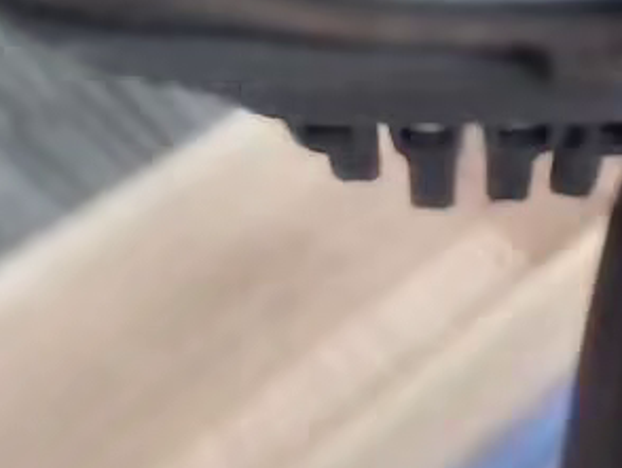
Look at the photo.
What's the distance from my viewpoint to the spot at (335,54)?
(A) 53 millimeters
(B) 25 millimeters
A
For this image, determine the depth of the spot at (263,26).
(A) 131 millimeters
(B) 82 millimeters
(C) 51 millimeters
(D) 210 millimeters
C
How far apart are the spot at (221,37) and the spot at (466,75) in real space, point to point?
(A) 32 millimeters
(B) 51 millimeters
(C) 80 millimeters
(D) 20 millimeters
D
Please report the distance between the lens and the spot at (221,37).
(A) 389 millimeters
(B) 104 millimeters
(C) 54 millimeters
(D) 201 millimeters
C
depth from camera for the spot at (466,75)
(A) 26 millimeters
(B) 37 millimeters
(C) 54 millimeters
C
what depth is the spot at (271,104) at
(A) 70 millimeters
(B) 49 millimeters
A
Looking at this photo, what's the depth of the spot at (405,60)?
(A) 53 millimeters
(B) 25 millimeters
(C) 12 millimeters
A
